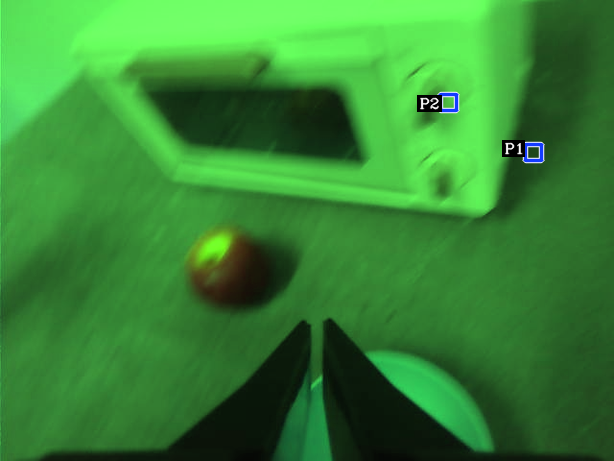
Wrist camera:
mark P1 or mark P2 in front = Mark P2.
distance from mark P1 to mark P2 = 18.7 cm.
